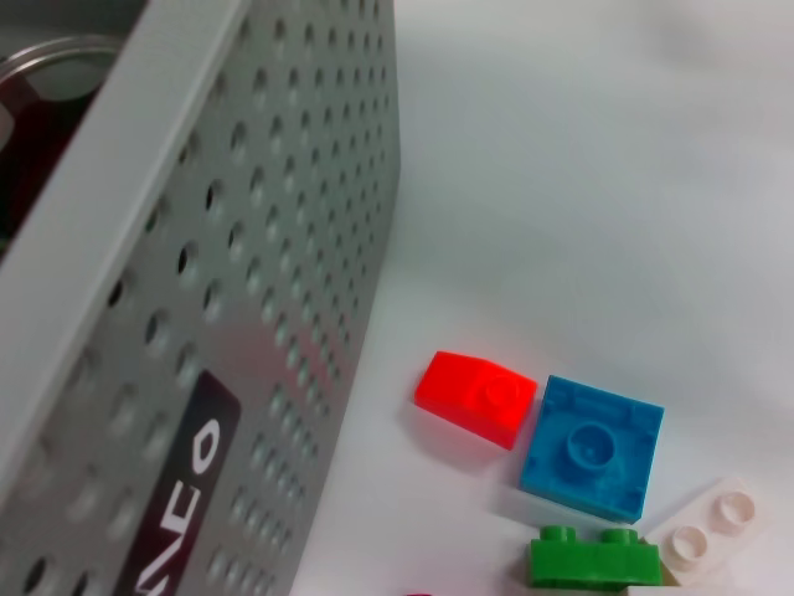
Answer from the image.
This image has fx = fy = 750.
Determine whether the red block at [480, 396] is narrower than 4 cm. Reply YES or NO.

YES

